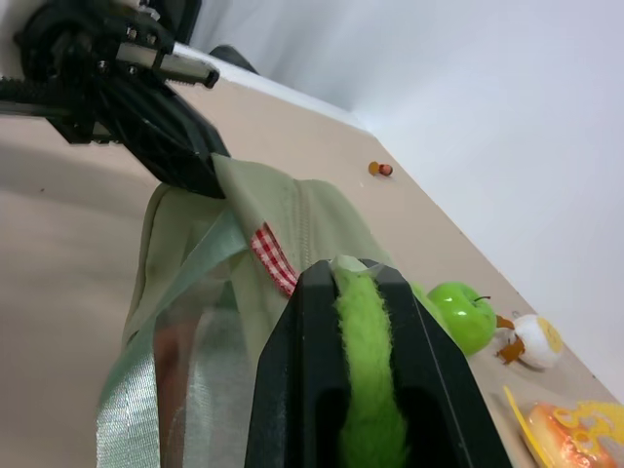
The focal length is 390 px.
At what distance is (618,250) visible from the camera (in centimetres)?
53.3

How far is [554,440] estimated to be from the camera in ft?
1.096

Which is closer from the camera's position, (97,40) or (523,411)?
(97,40)

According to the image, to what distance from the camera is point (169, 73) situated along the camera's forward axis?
0.176 m

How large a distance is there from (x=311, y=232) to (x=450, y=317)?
0.291 meters

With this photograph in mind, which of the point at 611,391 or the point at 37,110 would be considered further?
the point at 611,391

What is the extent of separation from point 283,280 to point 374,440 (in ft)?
0.184

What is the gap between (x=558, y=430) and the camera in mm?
337

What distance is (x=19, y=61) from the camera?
15.0 cm

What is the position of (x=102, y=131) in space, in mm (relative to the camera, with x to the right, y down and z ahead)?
(-90, -45, 168)

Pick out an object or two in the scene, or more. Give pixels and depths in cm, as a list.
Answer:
- green plush keychain [367, 391]: 5.8 cm

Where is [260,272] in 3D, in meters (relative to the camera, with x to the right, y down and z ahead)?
(-0.013, 0.012, 0.113)

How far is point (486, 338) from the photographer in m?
0.373

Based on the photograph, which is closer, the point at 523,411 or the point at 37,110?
the point at 37,110

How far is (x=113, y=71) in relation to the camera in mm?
152

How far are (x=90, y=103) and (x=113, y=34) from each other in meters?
0.029

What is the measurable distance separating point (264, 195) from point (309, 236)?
0.067 feet

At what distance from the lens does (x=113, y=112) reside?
0.150 m
